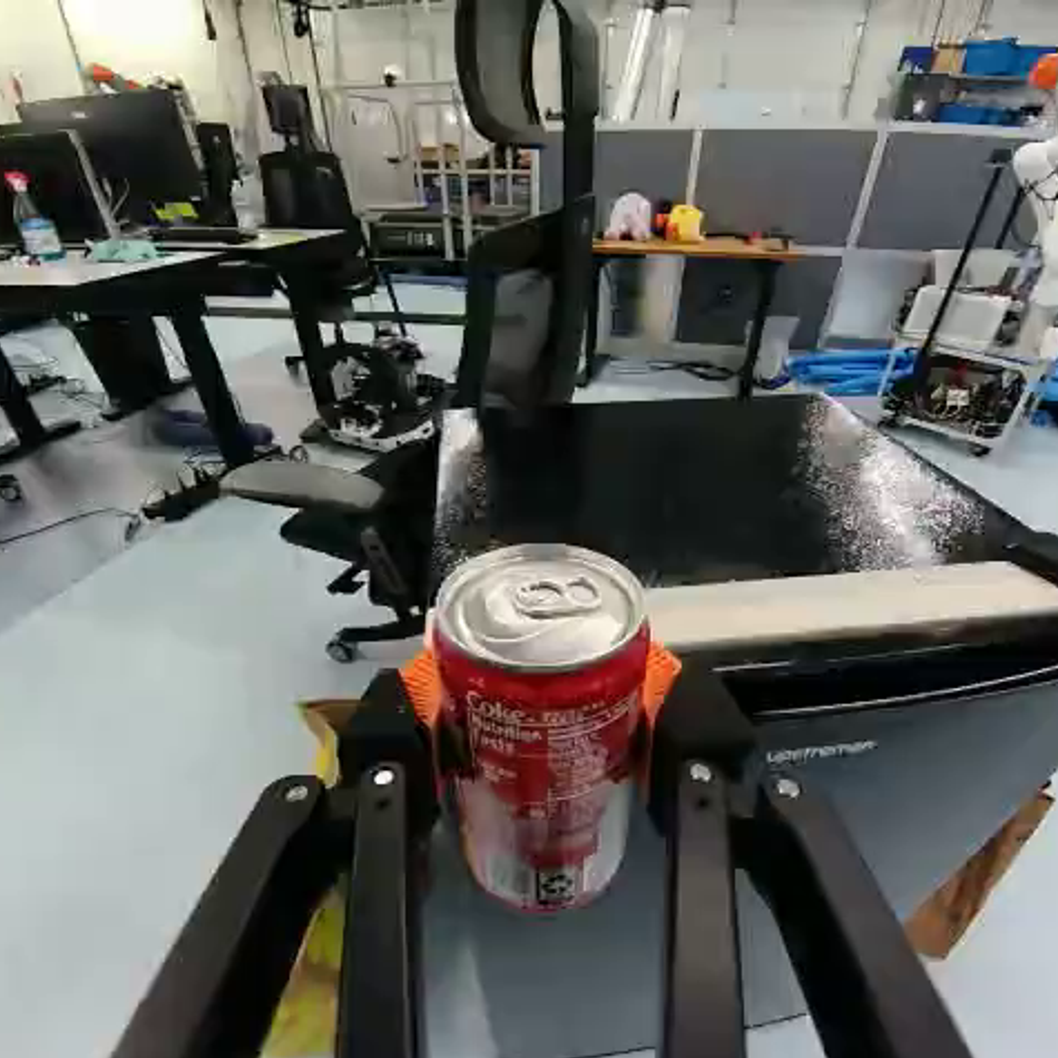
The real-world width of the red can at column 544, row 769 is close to 5 centimetres.
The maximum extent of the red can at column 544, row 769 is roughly 12 centimetres.
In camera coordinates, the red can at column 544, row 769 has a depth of 14 centimetres.
